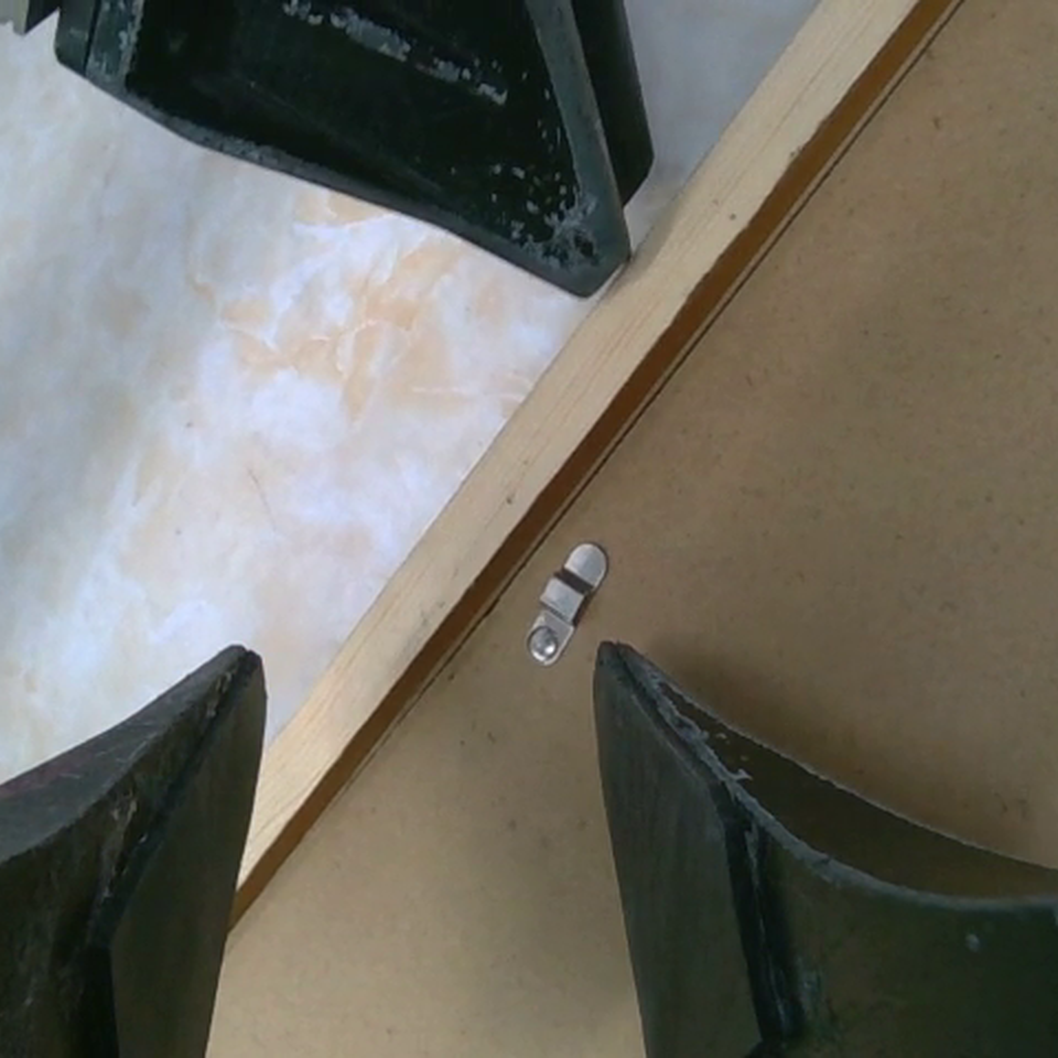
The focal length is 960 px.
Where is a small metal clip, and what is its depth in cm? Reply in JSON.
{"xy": [574, 583], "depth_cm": 16.8}
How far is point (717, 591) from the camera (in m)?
0.154
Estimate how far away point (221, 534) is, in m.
0.239
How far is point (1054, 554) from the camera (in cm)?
13.0
